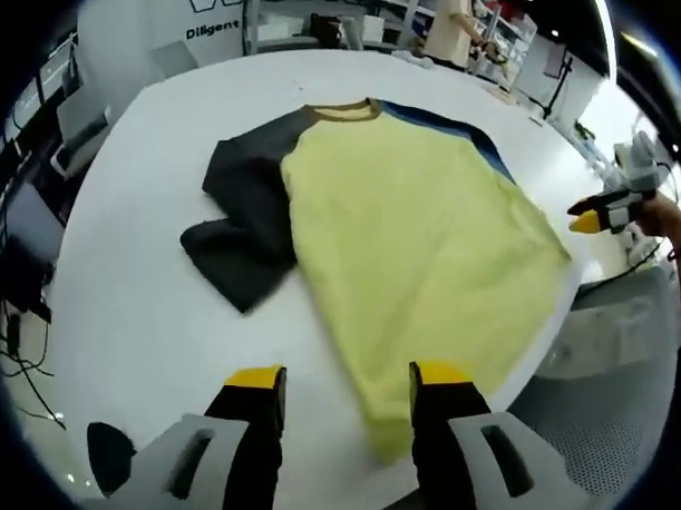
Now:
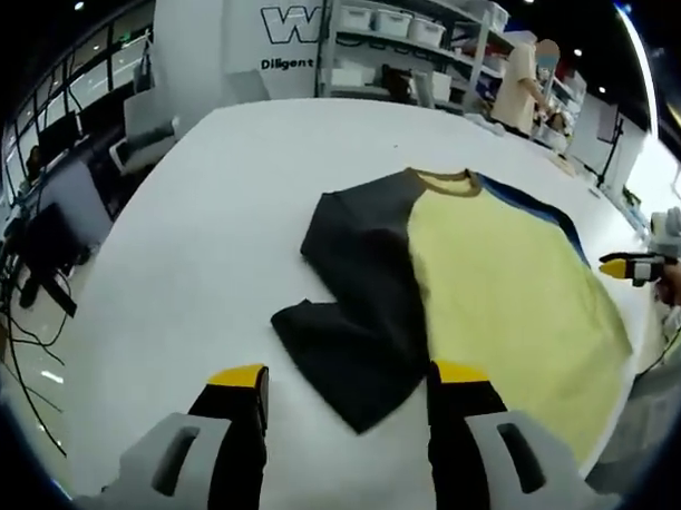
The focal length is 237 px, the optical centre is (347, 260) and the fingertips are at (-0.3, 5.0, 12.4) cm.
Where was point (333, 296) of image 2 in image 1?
[225, 214]
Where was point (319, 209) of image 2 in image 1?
[215, 154]
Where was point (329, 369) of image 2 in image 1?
[220, 266]
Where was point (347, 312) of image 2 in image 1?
[232, 222]
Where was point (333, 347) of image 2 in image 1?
[221, 249]
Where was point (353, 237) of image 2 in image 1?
[243, 170]
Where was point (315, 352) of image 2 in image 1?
[211, 256]
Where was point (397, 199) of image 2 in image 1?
[287, 133]
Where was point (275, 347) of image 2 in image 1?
[186, 264]
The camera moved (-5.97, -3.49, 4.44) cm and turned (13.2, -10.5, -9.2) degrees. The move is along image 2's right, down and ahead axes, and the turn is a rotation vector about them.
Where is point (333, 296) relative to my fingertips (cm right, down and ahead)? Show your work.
Same point in image 1: (225, 214)
Lens distortion: too large to triangulate
Depth by eye: about 17.8 cm
Right of the camera = (x - centre x) * depth / focal length = (333 - 347) * 17.8 / 237 = -1.1 cm
Down from the camera = (y - centre y) * depth / focal length = (296 - 260) * 17.8 / 237 = 2.7 cm
Offset = (right, down, depth) - fingertips = (-1.1, 2.7, 17.8) - (-0.3, 5.0, 12.4) = (-0.8, -2.3, 5.4) cm
Between the fingers? no
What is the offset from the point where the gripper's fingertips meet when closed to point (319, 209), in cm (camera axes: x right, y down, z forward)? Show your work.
Same point in image 1: (215, 154)
Lens distortion: too large to triangulate
Depth by eye: about 21.7 cm
Right of the camera = (x - centre x) * depth / focal length = (319 - 347) * 21.7 / 237 = -2.6 cm
Down from the camera = (y - centre y) * depth / focal length = (209 - 260) * 21.7 / 237 = -4.7 cm
Offset = (right, down, depth) - fingertips = (-2.6, -4.7, 21.7) - (-0.3, 5.0, 12.4) = (-2.3, -9.7, 9.3) cm
Between the fingers? no
